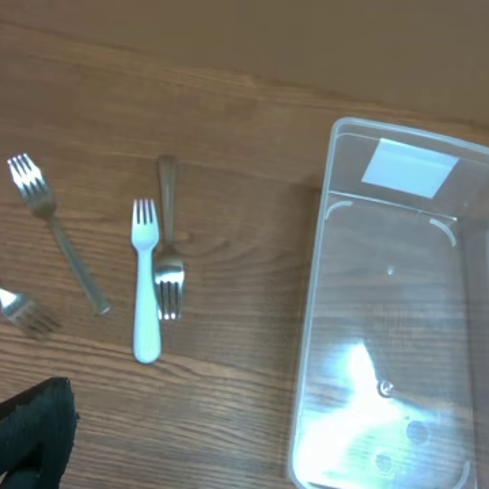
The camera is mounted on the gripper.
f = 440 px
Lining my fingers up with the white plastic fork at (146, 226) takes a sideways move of fourteen centimetres left.
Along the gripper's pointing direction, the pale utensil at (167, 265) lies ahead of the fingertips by twenty-nine centimetres.
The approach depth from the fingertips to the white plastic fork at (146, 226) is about thirty-two centimetres.
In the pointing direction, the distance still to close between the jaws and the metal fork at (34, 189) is thirty-four centimetres.
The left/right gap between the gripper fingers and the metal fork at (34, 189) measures twenty-five centimetres left.
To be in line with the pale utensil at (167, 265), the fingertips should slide eleven centimetres left.
